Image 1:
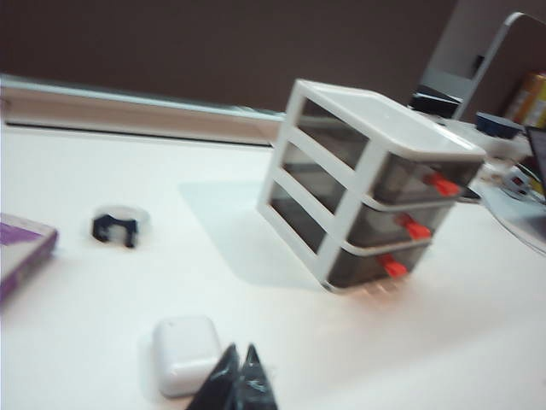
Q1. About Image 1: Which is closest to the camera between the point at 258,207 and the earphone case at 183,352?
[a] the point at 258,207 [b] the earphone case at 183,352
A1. b

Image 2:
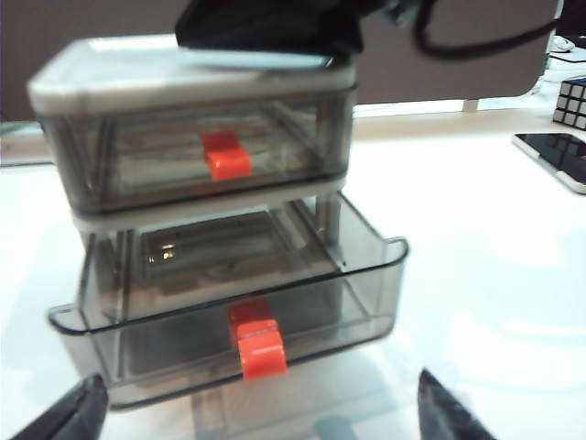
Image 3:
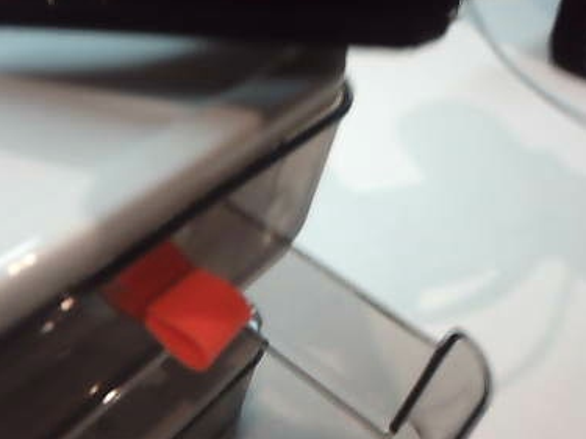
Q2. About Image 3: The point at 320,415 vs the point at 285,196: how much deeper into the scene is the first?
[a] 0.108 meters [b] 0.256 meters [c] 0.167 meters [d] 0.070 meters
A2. a

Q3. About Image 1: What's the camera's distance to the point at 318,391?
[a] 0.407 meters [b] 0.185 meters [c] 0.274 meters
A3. c

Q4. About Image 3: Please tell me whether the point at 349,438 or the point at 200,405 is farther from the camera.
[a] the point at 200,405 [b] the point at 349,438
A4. b

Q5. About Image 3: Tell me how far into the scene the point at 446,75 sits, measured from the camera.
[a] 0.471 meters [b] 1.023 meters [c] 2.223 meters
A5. a

